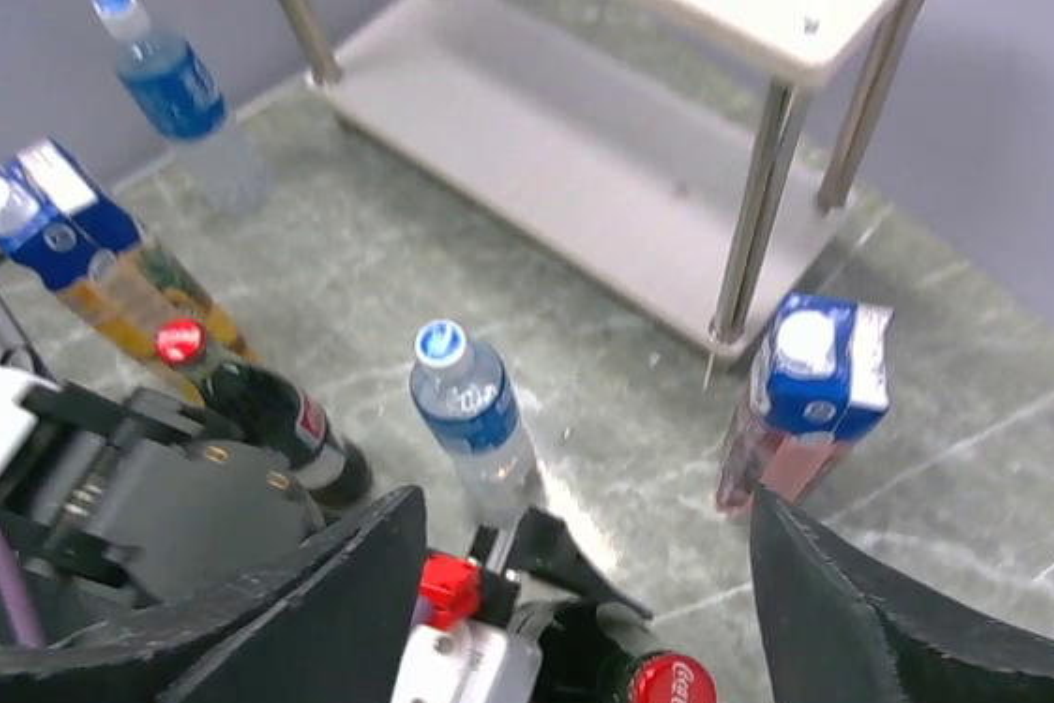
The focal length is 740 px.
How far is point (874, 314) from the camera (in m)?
0.409
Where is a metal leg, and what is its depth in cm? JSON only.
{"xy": [856, 115], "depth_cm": 54.1}
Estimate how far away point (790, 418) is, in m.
0.418
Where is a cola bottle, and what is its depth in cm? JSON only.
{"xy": [282, 420], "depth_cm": 47.2}
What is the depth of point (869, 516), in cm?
59.9
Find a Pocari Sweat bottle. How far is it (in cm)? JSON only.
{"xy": [165, 77], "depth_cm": 59.0}
